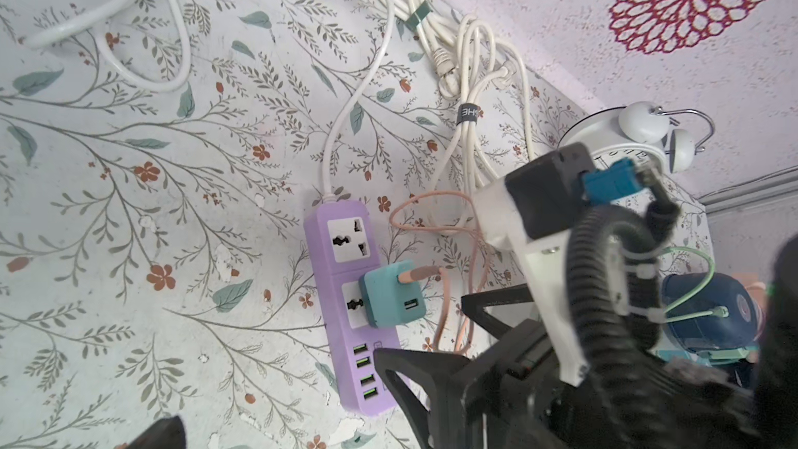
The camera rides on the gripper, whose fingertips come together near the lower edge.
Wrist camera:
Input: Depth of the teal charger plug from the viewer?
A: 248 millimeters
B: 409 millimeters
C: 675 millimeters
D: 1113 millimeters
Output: A
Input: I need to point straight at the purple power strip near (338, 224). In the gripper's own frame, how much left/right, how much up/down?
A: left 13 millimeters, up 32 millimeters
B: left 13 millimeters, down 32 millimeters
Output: B
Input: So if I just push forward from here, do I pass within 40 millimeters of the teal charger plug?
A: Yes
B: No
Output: B
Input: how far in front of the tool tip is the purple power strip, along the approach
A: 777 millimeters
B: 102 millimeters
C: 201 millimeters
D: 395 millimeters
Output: C
